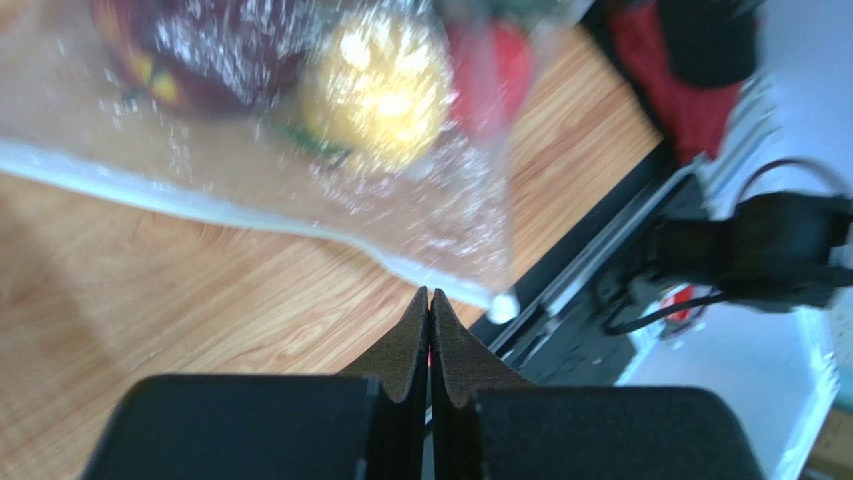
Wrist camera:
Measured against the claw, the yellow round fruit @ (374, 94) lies left.
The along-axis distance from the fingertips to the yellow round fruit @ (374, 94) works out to 0.113 meters.
